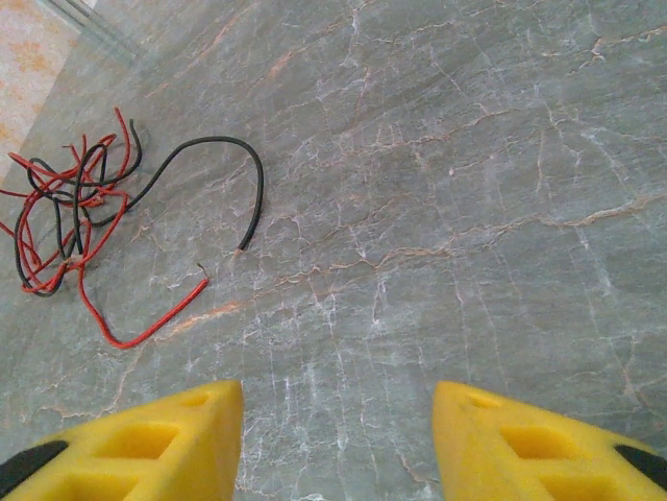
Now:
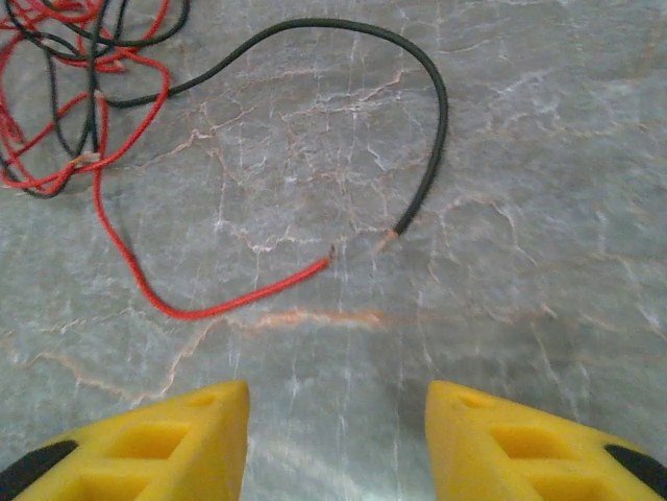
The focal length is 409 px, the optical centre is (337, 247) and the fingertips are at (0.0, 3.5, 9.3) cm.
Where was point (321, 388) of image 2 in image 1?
[203, 362]
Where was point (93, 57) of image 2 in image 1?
[77, 195]
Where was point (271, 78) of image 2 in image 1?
[183, 182]
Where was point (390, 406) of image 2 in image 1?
[239, 358]
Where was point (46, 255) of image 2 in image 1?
[49, 337]
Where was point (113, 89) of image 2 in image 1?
[97, 215]
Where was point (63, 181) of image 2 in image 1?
[58, 278]
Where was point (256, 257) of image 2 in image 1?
[171, 292]
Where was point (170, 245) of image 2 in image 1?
[124, 303]
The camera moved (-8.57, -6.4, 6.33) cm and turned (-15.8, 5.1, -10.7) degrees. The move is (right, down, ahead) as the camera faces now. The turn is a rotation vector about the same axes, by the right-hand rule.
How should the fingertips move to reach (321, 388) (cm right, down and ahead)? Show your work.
In image 1: (203, 362)
Lens distortion: small
Corrected for the turn = (203, 362) rotated by (15.8, -5.1, 10.7) degrees = (157, 219)
Shift in y = 219 − 388 = -169 px
Pixels from centre = 219 − 247 = -28 px
Depth = (focal length × move down − pixels from centre × move ahead) / shift = (409 × (-6.4) − (-28) × 6.33) / (-169) = (-2617.6 − (-177.24)) / (-169) = -2440.36 / (-169) = 14.4 cm
Right of the camera = (x − centre x) × depth / focal length = (321 − 337) × 14.4 / 409 = -0.6 cm
Down from the camera = (y − centre y) × depth / focal length = (388 − 247) × 14.4 / 409 = 5.0 cm
From the fingertips = (right, down, depth) − fingertips = (-0.6, 5.0, 14.4) − (0.0, 3.5, 9.3) = (-0.6, 1.5, 5.1) cm
Between the fingers? no
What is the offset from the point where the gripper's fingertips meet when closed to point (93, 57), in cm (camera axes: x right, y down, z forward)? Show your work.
In image 1: (77, 195)
Lens distortion: small
Corrected for the turn = (77, 195) rotated by (15.8, -5.1, 10.7) degrees = (21, 4)
Shift in x = 21 − 93 = -72 px
Pixels from centre = 21 − 337 = -316 px
Depth = (focal length × move right − pixels from centre × move ahead) / shift = (409 × (-8.57) − (-316) × 6.33) / (-72) = (-3505.13 − (-2000.28)) / (-72) = -1504.85 / (-72) = 20.9 cm
Right of the camera ≈ -12.6 cm
Down from the camera ≈ -9.8 cm
From the fingertips = (right, down, depth) − fingertips = (-12.6, -9.8, 20.9) − (0.0, 3.5, 9.3) = (-12.6, -13.3, 11.6) cm
Between the fingers? no
